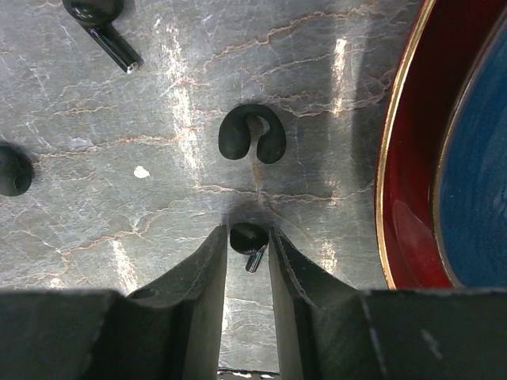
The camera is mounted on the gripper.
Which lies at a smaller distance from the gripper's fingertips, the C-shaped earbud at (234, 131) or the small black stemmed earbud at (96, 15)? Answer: The C-shaped earbud.
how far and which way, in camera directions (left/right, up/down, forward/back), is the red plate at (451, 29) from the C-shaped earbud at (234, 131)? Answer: Right 6.4 centimeters / up 2.4 centimeters / back 2.7 centimeters.
